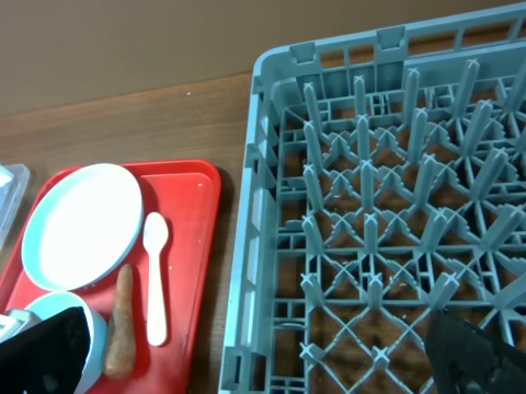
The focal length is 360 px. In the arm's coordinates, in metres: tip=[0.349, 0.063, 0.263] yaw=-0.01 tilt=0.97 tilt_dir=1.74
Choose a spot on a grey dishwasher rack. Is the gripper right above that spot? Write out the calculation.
Grey dishwasher rack: pixel (436, 197)
Where the gripper would land: (332, 377)
Gap right in the image ≈ 0.124 m
Gap up in the image ≈ 0.168 m
Image right, in the arm's axes = (cos(yaw), sin(yaw)) = (cos(-0.01), sin(-0.01)) = (1.000, -0.010)
Image up, in the arm's axes = (-sin(yaw), cos(yaw)) = (0.010, 1.000)
Move = gap right × image right + gap up × image up = 0.124 × (1.000, -0.010) + 0.168 × (0.010, 1.000) = (0.126, 0.167) m
Goal = tip + move = (0.349, 0.063) + (0.126, 0.167) = (0.475, 0.230) m
Length of the move = √(0.126² + 0.167²) = 0.209 m
Lined up (within 0.02 m)? 0.209 ≥ 0.02, so no
